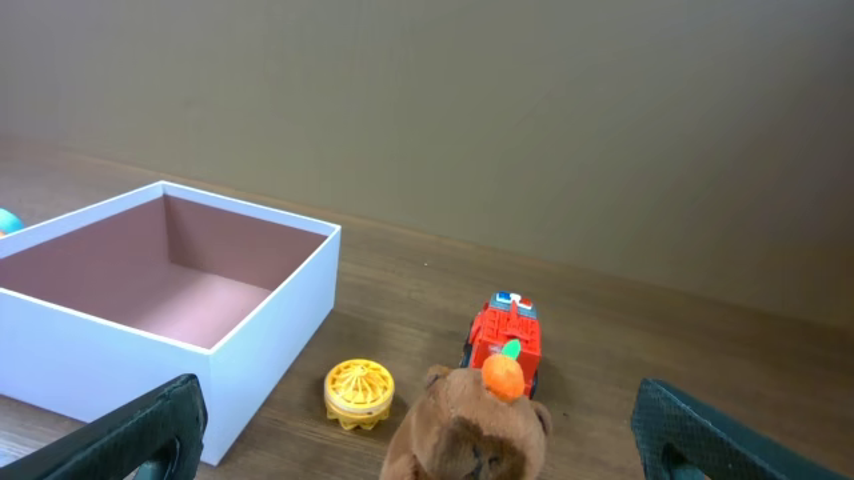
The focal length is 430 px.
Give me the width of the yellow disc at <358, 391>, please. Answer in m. Roughly 0.048 metres.
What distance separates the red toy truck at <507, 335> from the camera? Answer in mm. 330 millimetres, roughly.
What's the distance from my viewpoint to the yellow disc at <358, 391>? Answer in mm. Approximately 312 millimetres.
